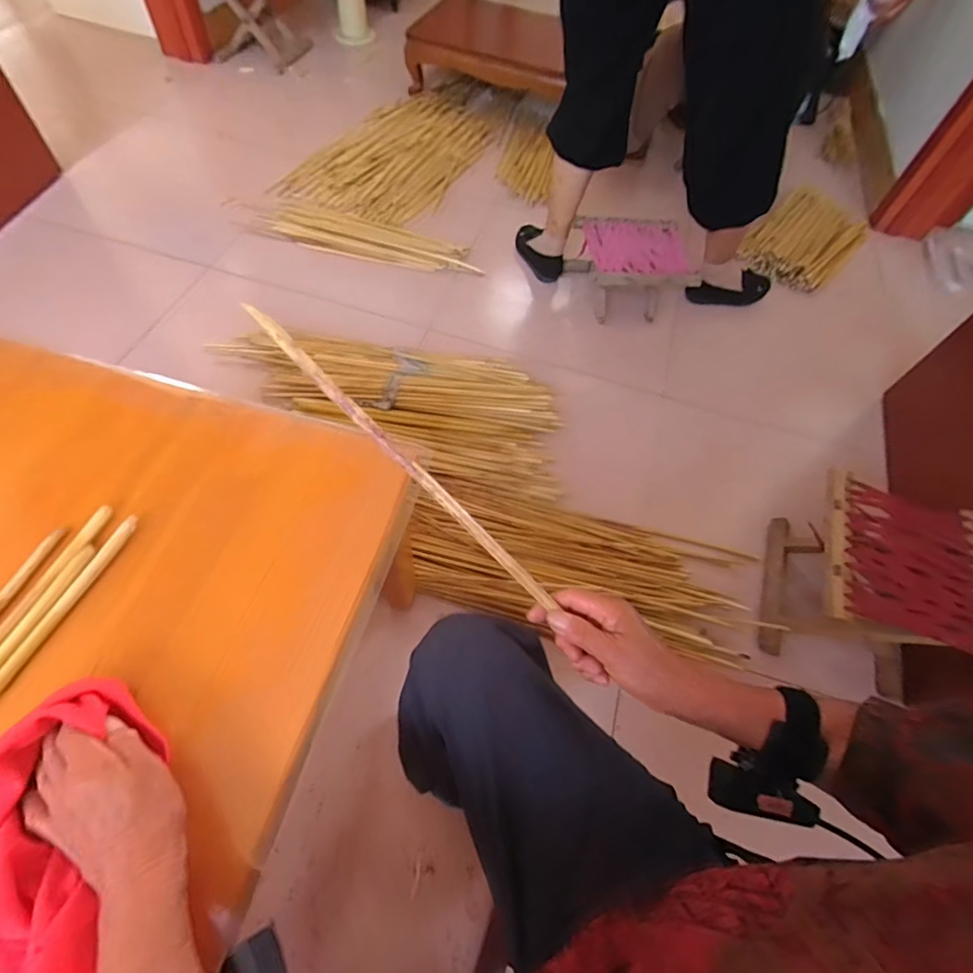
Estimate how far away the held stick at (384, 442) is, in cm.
39.0
